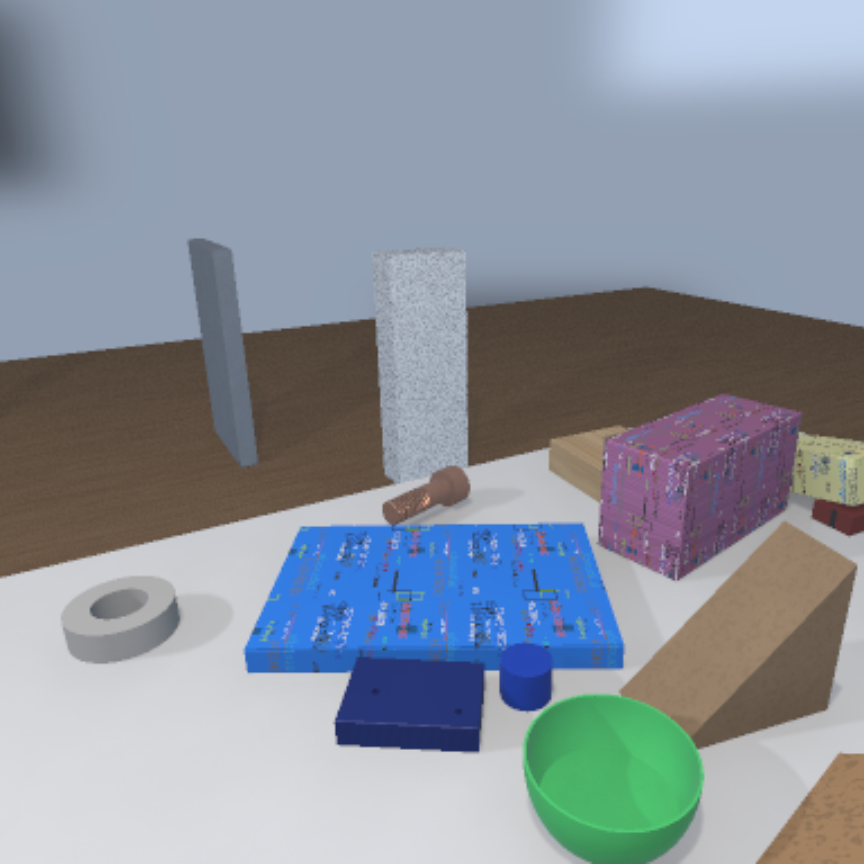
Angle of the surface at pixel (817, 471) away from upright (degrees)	0°
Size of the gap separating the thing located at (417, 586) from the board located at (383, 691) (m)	0.005 meters
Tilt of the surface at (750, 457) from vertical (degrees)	0°
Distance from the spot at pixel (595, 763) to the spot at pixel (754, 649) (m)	0.094 meters
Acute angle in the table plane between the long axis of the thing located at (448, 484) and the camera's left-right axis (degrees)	45°
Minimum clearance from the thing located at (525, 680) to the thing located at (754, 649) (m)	0.036 meters
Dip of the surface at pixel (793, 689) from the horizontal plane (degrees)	90°
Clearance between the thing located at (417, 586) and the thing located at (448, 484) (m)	0.013 meters
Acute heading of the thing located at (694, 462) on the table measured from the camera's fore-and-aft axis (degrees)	52°
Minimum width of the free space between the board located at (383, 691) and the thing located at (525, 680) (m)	0.008 meters
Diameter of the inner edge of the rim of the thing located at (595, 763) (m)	0.072 meters
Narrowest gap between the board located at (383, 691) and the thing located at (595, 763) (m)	0.027 meters
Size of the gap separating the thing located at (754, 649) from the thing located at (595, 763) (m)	0.012 meters
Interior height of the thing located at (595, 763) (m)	0.026 meters
